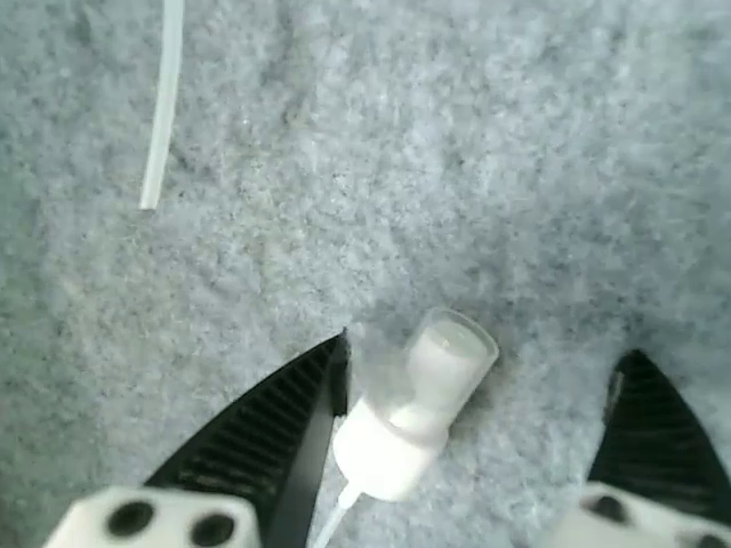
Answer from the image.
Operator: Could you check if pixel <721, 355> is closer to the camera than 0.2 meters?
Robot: Yes
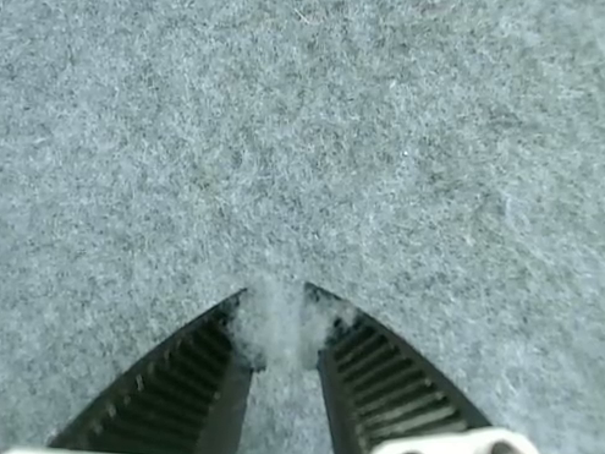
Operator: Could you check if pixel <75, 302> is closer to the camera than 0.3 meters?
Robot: Yes
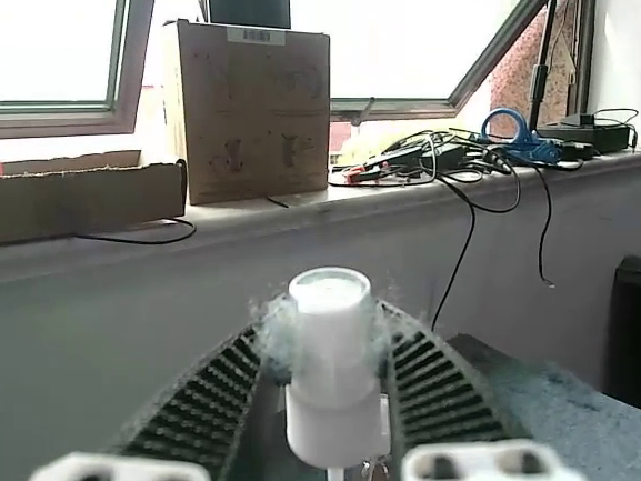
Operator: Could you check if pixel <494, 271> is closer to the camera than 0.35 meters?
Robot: No
